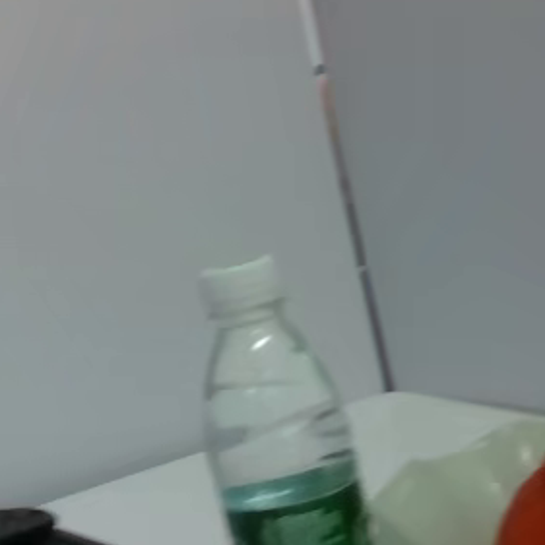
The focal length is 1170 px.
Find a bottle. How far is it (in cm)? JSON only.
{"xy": [278, 431], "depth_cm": 46.3}
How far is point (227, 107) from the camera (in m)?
0.914
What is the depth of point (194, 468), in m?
0.876
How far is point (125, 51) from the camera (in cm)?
88.0
